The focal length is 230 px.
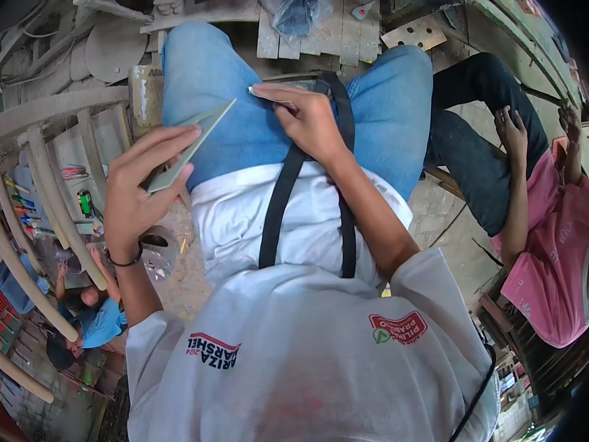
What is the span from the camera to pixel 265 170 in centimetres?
29.4

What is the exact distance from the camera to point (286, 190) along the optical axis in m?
0.286

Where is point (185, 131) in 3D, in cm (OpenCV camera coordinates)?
(-9.8, -8.4, 17.9)

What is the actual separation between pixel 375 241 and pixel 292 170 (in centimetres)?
14.8

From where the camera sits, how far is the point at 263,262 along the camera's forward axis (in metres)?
0.286

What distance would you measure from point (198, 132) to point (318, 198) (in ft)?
0.523

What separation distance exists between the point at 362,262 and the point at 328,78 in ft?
1.057

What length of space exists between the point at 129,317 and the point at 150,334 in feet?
0.134

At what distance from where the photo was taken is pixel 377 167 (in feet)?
1.024

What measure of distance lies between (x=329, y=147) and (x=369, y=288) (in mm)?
199

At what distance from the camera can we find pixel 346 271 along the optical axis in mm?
295

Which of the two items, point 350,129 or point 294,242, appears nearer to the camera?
point 294,242

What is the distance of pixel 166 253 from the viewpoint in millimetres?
945

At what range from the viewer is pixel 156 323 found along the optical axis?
245 millimetres

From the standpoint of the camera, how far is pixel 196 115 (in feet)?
0.808

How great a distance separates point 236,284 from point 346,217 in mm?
170

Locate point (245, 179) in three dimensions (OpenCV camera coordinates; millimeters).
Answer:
(-63, -54, 288)

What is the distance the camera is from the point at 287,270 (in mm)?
270

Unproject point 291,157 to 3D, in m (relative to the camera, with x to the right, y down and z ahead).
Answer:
(-0.003, -0.085, 0.299)
